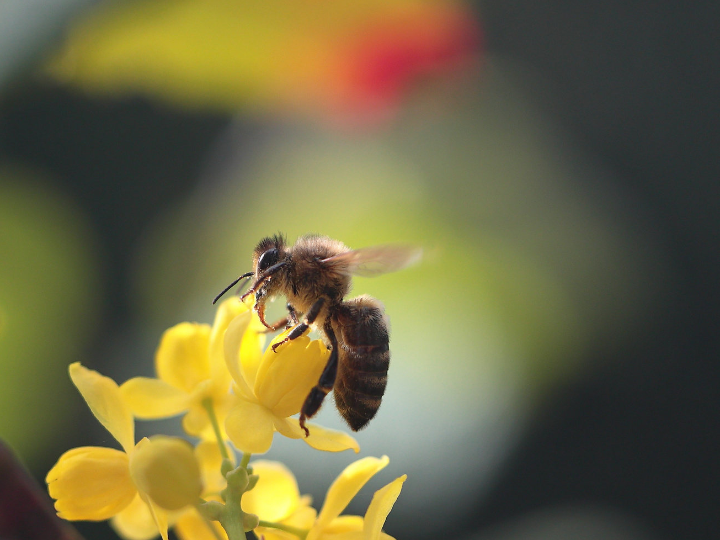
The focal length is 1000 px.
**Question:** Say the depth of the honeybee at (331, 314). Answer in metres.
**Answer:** Roughly 0.074 m

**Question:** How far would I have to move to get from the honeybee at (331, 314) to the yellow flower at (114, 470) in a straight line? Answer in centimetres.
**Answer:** Roughly 2.3 cm

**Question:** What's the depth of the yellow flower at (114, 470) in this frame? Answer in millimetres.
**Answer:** Roughly 57 mm

